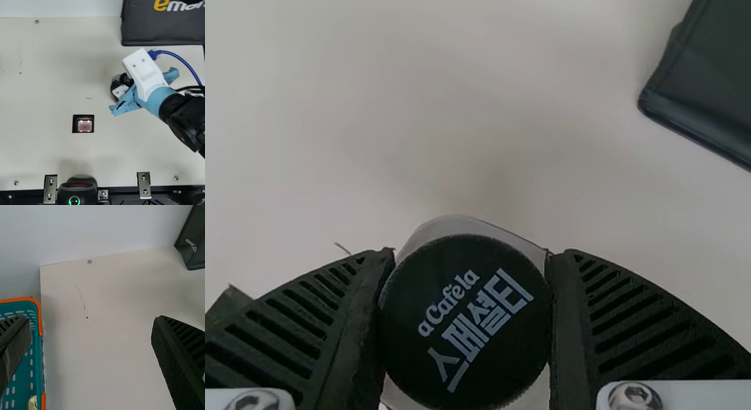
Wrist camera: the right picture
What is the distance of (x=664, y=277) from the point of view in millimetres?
294

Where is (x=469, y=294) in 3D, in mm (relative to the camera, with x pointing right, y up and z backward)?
(-2, -18, -96)

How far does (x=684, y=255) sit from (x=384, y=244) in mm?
195

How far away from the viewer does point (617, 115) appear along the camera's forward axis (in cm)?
33.7

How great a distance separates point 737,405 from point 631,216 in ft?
0.86

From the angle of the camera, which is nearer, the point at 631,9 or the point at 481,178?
the point at 481,178

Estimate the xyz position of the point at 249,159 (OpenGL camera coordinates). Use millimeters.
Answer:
(-154, 30, -328)

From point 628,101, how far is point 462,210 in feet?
0.48

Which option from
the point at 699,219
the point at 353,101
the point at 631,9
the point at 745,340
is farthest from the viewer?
the point at 631,9

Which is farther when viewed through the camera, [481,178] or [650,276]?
[481,178]

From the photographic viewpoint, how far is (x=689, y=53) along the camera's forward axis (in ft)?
0.92

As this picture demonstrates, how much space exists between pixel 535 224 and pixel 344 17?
0.714 ft

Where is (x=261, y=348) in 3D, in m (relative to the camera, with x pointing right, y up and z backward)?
(-0.038, -0.025, -0.082)

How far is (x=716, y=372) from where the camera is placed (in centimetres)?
7.3

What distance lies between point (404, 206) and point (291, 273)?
8.2 centimetres

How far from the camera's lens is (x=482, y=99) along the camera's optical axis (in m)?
0.34

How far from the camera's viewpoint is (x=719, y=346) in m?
0.08

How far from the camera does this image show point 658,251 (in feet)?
0.98

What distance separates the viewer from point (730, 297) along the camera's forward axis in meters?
0.29

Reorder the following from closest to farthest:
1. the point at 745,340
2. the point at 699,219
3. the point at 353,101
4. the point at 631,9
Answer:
the point at 745,340
the point at 699,219
the point at 353,101
the point at 631,9

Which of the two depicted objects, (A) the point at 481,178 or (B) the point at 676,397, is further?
(A) the point at 481,178

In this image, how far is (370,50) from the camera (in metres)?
0.36

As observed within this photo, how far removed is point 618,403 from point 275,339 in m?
0.06
